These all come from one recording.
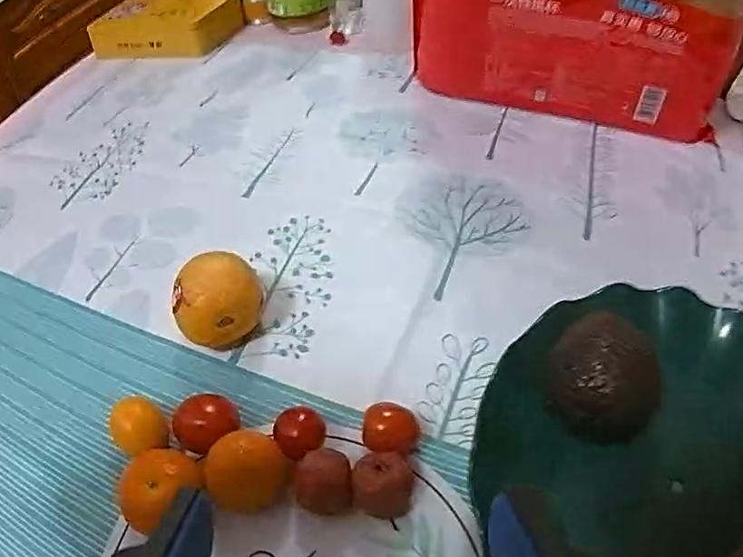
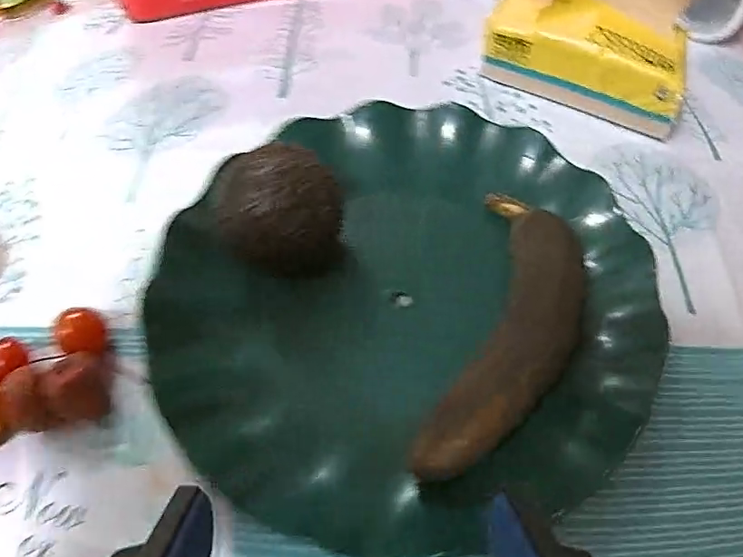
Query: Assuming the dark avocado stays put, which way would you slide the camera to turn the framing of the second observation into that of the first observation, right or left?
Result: Left.
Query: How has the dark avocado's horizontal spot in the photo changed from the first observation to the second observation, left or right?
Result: Left.
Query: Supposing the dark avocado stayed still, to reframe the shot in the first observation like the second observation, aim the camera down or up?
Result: Down.
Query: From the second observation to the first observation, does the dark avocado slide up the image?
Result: No.
